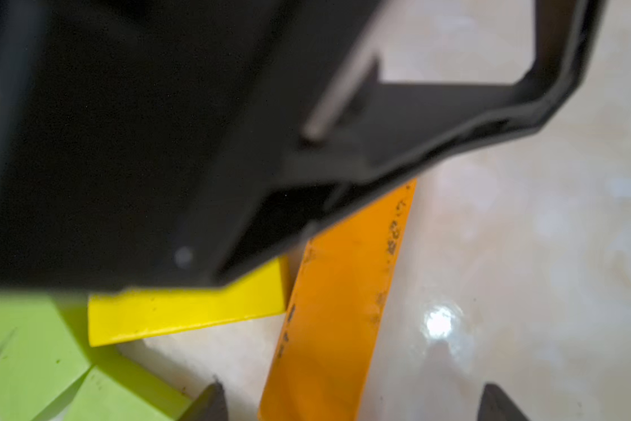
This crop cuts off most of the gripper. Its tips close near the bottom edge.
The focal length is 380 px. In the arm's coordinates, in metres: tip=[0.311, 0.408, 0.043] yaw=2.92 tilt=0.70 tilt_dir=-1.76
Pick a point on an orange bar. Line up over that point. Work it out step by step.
Orange bar: at (311, 396)
Going straight down, the gripper lands at: (363, 398)
Offset right in the image ≈ -0.016 m
Offset up in the image ≈ 0.001 m
Image right, in the arm's axes = (cos(yaw), sin(yaw)) = (cos(2.92), sin(2.92)) = (-0.976, 0.220)
Image up, in the arm's axes = (-sin(yaw), cos(yaw)) = (-0.220, -0.976)
Move = offset right × image right + offset up × image up = -0.016 × (-0.976, 0.220) + 0.001 × (-0.220, -0.976) = (0.015, -0.004) m
Goal = tip + move = (0.311, 0.408) + (0.015, -0.004) = (0.326, 0.404) m
Length of the move = √(0.015² + (-0.004)²) = 0.016 m
Lined up already (within 0.02 m)? 0.016 < 0.02, so yes
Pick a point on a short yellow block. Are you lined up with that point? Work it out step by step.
Short yellow block: at (139, 314)
Going straight down, the gripper lands at: (363, 398)
Offset right in the image ≈ -0.070 m
Offset up in the image ≈ 0.022 m
Image right, in the arm's axes = (cos(yaw), sin(yaw)) = (cos(2.92), sin(2.92)) = (-0.976, 0.220)
Image up, in the arm's axes = (-sin(yaw), cos(yaw)) = (-0.220, -0.976)
Move = offset right × image right + offset up × image up = -0.070 × (-0.976, 0.220) + 0.022 × (-0.220, -0.976) = (0.063, -0.037) m
Goal = tip + move = (0.311, 0.408) + (0.063, -0.037) = (0.374, 0.371) m
Length of the move = √(0.063² + (-0.037)²) = 0.073 m
Lined up (within 0.02 m)? 0.073 ≥ 0.02, so no
